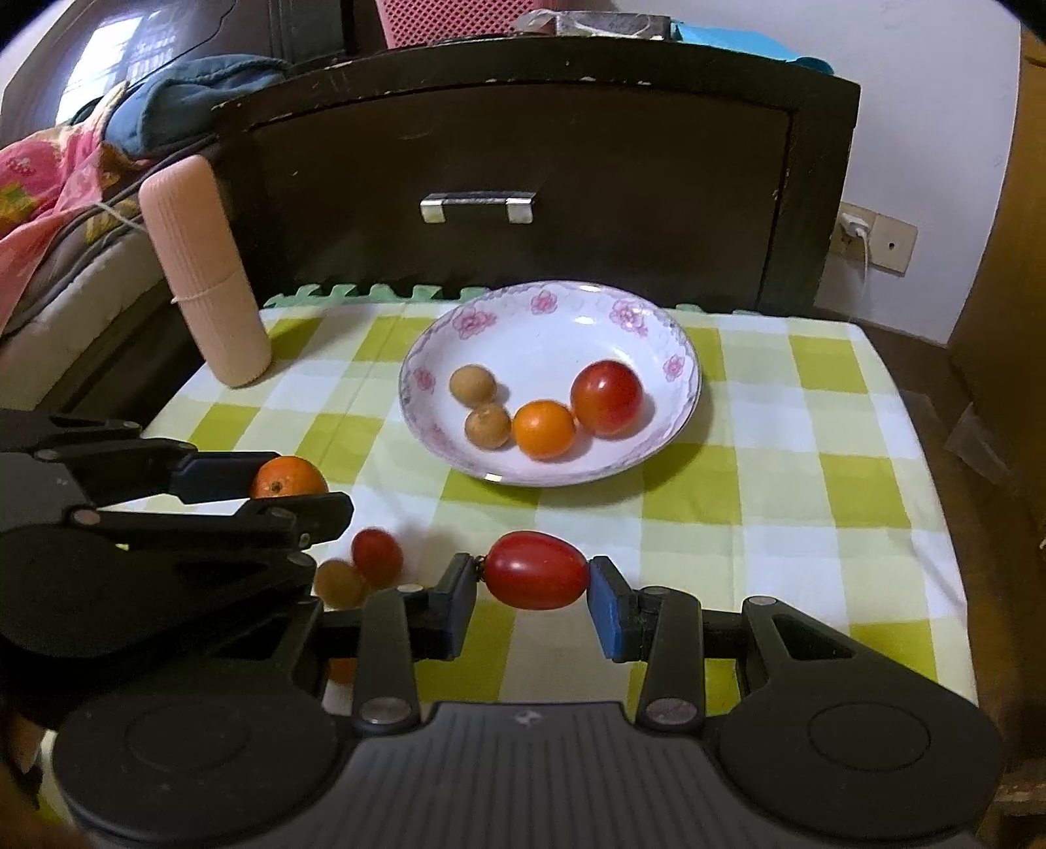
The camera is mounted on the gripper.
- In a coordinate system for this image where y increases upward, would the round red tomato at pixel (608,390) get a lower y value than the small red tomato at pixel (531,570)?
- No
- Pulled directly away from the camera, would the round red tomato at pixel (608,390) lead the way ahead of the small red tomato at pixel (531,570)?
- Yes
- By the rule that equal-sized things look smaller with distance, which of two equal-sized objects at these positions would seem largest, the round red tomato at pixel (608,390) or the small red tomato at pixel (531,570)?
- The small red tomato
